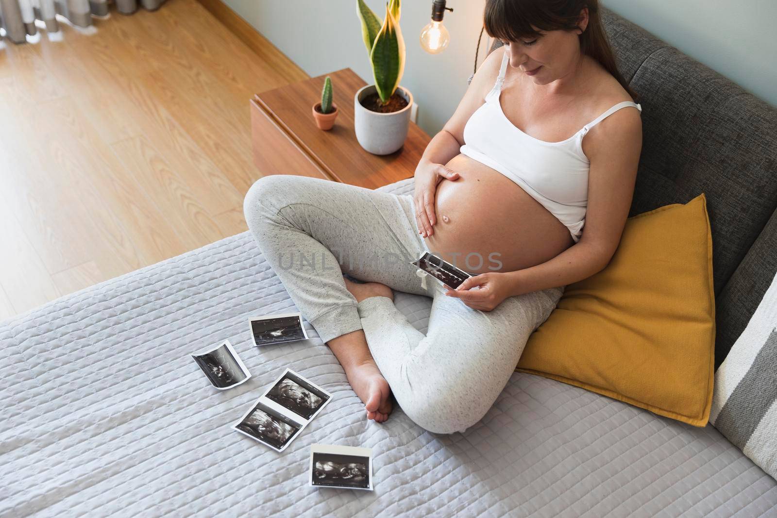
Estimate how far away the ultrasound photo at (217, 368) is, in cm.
132.9
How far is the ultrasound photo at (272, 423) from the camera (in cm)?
123.5
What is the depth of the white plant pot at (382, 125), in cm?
197.6
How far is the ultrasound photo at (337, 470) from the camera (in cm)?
118.0
